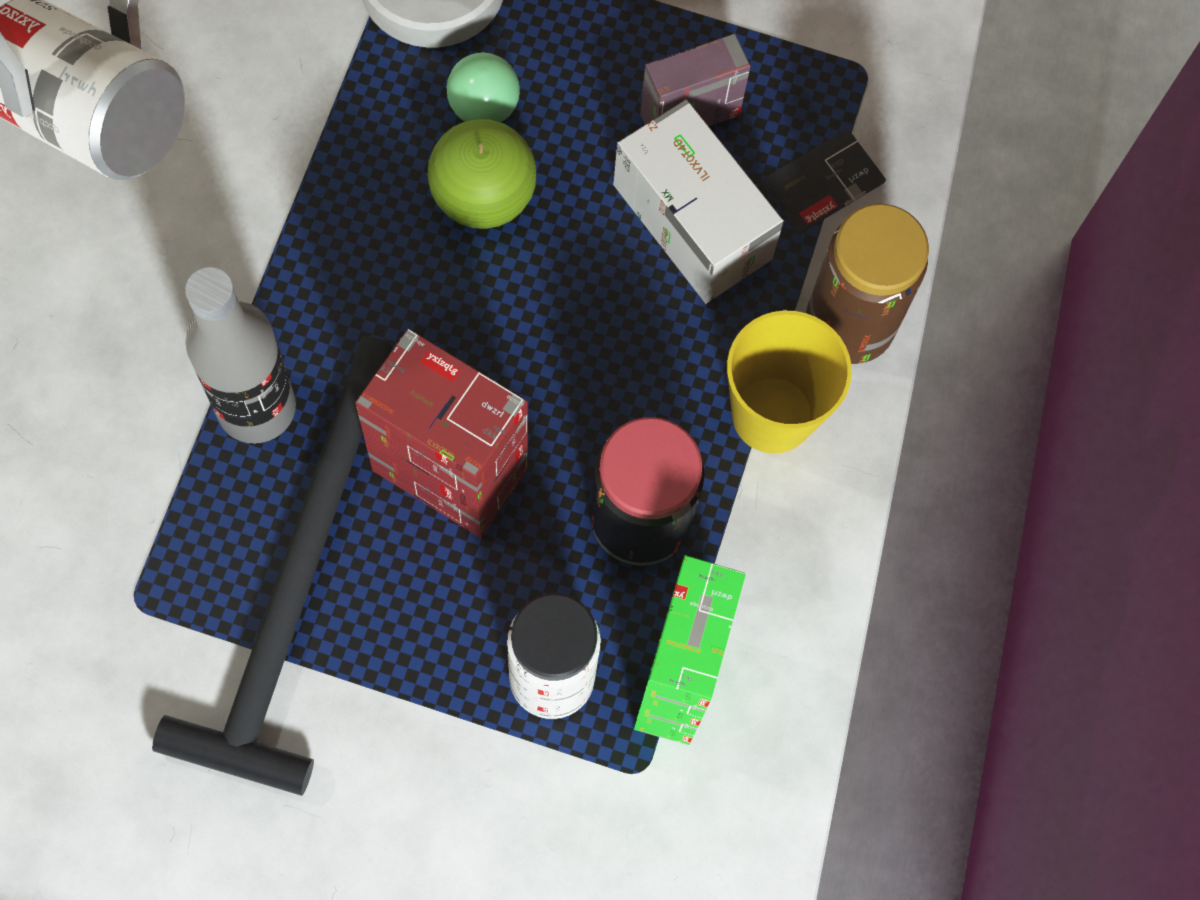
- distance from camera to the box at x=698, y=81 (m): 1.50
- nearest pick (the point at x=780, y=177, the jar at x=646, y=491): jar at x=646, y=491
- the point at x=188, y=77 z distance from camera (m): 1.58
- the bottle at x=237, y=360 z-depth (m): 1.35
